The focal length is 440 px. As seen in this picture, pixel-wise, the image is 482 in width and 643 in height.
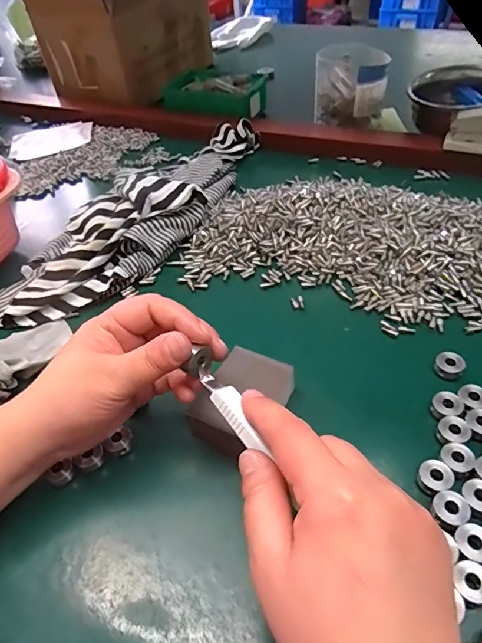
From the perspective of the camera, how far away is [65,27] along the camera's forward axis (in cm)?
67.7

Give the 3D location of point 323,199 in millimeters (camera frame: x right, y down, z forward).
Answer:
(89, -131, 473)

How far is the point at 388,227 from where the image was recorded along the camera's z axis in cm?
43.4

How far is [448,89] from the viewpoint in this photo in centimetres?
60.4

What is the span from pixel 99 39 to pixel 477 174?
1.878 ft

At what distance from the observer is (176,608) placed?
0.238m

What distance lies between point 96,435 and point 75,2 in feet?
2.195

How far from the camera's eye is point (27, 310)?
395 mm

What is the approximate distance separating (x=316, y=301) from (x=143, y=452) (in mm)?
199

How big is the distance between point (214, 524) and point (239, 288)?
0.221 m

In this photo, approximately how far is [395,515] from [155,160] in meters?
0.570

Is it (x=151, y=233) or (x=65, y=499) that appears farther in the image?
(x=151, y=233)

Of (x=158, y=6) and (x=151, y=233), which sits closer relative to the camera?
(x=151, y=233)

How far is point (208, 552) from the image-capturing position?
256mm

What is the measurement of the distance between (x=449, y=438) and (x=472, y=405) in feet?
0.102

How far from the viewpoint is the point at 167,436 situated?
311 mm

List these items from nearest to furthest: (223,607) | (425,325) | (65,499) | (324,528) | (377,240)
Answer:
(324,528) < (223,607) < (65,499) < (425,325) < (377,240)

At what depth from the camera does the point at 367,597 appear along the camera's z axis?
0.152 m

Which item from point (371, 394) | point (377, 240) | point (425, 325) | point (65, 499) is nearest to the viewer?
point (65, 499)

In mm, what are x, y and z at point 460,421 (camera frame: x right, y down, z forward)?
(146, 66, 292)

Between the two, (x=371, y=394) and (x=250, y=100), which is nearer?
(x=371, y=394)

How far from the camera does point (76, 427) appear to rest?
0.247 meters

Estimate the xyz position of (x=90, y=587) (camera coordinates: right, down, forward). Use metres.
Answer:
(-0.084, 0.148, 0.245)
